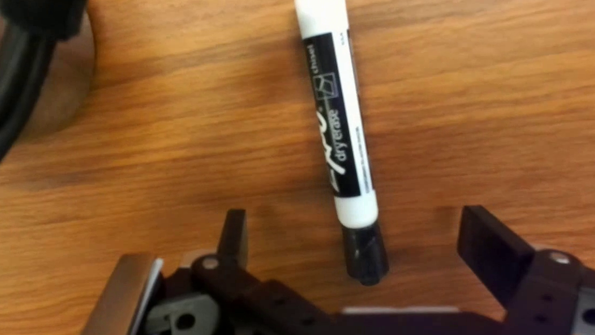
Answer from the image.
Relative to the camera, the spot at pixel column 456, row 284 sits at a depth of 18.1 centimeters.
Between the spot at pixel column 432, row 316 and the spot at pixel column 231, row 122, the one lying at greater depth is the spot at pixel column 231, row 122.
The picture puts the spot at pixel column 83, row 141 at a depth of 18.2 centimeters.
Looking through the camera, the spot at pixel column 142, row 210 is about 18.7 centimeters away.
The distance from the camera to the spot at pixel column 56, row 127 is 17.1 centimeters.
